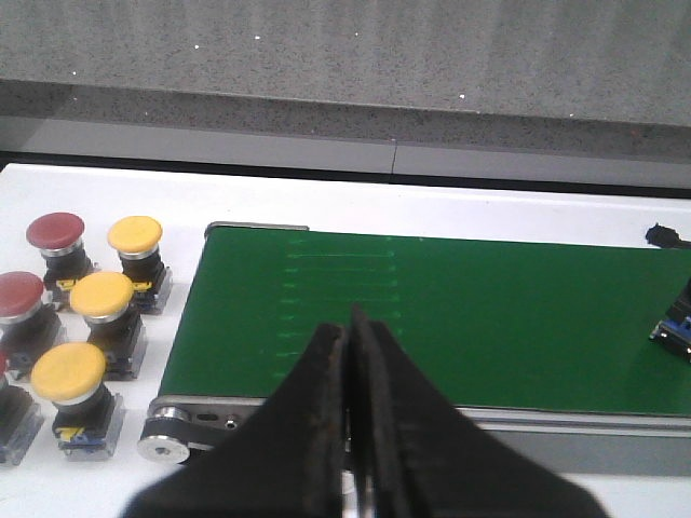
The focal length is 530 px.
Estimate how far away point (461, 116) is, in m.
0.537
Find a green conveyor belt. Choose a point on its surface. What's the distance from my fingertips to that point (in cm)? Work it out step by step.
Where the fingertips would meet: pixel (344, 388), depth ≈ 11.6 cm
Green conveyor belt: pixel (512, 324), depth ≈ 36.0 cm
Forward = object depth − fingertip depth = 36.0 − 11.6 = 24.4 cm
Right of the fingertips ≈ 11.2 cm
Down from the fingertips ≈ 2.6 cm
Distance = √(forward² + right² + down²) = √(24.4² + 11.2² + 2.6²) = 27.0 cm
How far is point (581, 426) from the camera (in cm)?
31.7
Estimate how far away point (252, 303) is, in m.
0.358
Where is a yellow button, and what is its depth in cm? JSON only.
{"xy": [70, 369], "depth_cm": 30.6}
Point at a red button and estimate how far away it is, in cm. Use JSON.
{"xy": [56, 231], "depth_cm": 39.3}
